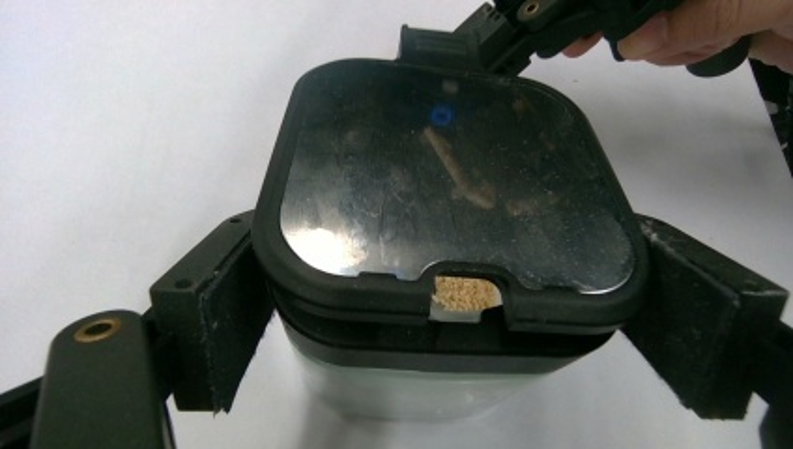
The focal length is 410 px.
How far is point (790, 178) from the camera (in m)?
0.23
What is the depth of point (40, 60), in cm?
21.9
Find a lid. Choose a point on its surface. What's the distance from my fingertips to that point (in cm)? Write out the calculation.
Where the fingertips would meet: at (432, 231), depth ≈ 11.2 cm
Lid: at (438, 173), depth ≈ 7.9 cm
Forward = object depth - fingertip depth = 7.9 - 11.2 = -3.3 cm
Right of the fingertips ≈ -0.2 cm
Down from the fingertips ≈ -1.2 cm
Distance = sqrt(forward^2 + right^2 + down^2) = sqrt((-3.3)^2 + (-0.2)^2 + (-1.2)^2) = 3.5 cm
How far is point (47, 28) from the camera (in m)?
0.23
